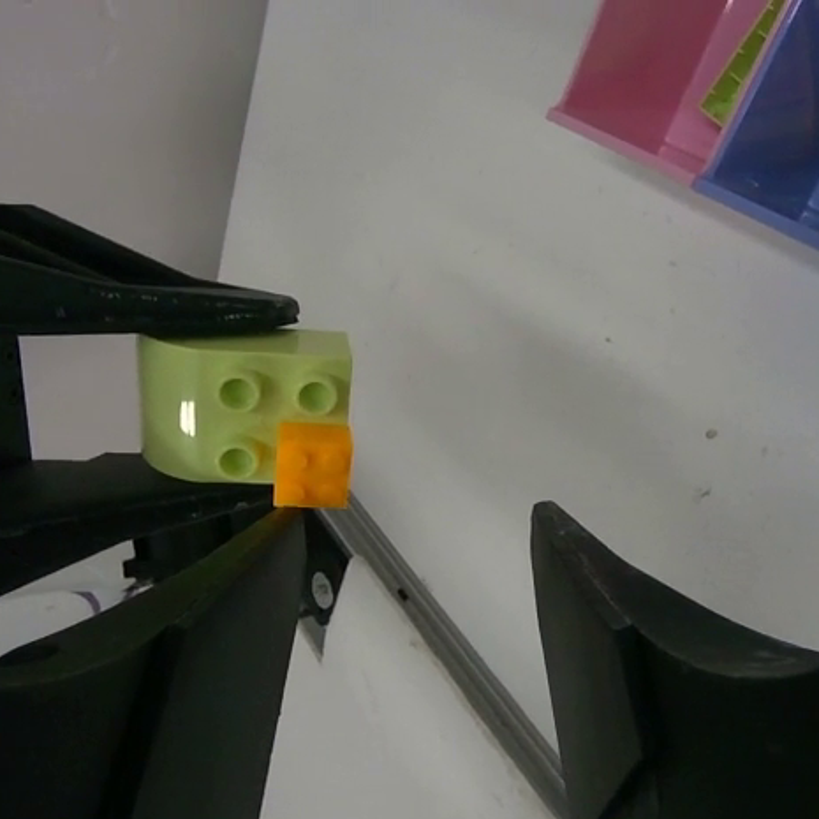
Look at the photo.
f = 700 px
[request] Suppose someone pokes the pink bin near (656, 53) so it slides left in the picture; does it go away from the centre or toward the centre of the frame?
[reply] toward the centre
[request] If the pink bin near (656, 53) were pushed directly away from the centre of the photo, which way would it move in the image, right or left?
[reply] right
